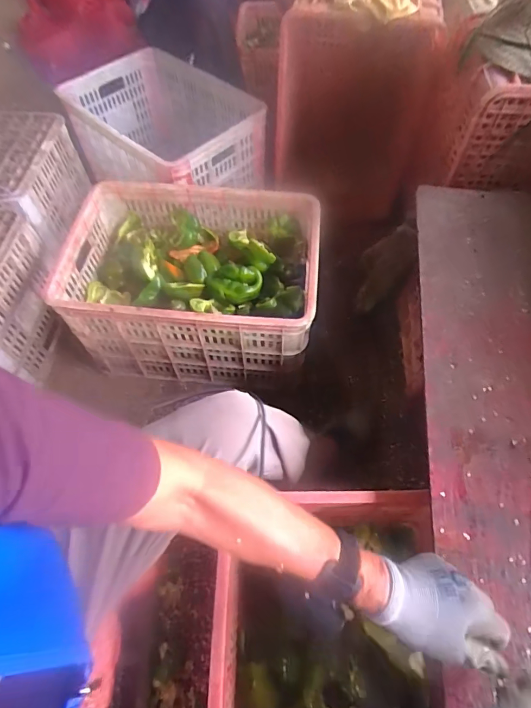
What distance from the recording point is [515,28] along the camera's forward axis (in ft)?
2.64

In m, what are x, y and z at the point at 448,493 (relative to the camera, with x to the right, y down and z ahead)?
(0.227, 0.173, 0.499)

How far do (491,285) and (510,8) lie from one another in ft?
2.06

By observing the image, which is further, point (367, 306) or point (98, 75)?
point (98, 75)

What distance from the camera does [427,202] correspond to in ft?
2.49

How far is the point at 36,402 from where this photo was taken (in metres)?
0.27

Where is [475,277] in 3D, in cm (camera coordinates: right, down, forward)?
(35.2, -12.9, 67.5)

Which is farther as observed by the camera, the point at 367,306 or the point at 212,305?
the point at 367,306

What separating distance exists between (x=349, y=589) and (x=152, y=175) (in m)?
1.14

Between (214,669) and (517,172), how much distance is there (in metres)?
1.05

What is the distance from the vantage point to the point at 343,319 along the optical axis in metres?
1.03

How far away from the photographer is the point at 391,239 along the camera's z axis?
0.99m

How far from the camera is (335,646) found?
57.4 centimetres

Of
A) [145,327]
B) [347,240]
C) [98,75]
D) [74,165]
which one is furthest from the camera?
[98,75]

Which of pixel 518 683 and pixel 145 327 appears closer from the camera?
pixel 518 683

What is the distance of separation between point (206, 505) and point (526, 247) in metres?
0.71

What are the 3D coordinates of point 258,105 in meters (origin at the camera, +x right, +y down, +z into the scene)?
(-0.023, -0.845, 1.368)

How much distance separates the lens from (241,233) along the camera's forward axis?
3.148 ft

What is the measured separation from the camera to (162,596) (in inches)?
29.51

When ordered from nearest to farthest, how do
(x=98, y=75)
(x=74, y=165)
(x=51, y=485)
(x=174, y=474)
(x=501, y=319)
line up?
(x=51, y=485)
(x=174, y=474)
(x=501, y=319)
(x=74, y=165)
(x=98, y=75)

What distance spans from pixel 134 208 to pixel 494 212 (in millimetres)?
817

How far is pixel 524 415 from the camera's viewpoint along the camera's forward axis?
55.1 centimetres

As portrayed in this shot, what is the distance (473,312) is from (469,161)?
1.427 ft
